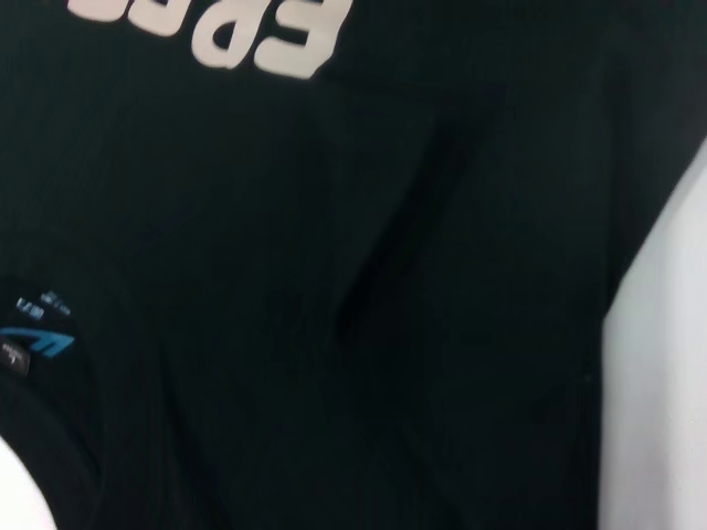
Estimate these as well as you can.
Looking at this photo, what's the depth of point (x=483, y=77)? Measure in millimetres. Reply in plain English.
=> Looks like 250 mm.
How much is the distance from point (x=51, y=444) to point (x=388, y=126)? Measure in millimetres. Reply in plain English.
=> I'd say 186 mm.
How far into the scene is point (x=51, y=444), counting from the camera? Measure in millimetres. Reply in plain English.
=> Roughly 273 mm from the viewpoint.
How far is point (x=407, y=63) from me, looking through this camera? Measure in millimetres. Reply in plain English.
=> Estimated at 262 mm.
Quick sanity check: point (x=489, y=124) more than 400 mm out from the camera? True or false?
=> false
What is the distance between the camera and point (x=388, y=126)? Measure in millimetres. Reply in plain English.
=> About 257 mm.
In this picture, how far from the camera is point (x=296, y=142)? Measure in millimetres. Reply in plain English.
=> That's 270 mm.
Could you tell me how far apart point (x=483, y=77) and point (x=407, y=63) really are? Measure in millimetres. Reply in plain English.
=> Somewhere around 31 mm.
